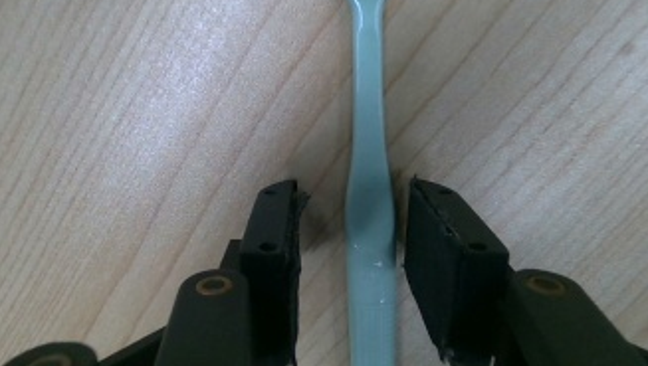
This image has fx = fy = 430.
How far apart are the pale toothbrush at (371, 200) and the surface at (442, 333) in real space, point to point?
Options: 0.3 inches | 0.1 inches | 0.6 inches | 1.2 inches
1.2 inches
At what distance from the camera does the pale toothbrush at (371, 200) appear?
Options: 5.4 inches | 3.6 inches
3.6 inches
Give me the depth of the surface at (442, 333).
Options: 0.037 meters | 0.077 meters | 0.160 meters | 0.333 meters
0.077 meters
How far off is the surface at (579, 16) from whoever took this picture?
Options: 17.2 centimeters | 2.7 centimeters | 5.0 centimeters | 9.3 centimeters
9.3 centimeters
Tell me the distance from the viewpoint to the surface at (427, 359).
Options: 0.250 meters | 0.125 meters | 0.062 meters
0.125 meters
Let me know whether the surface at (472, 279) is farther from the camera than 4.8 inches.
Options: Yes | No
No
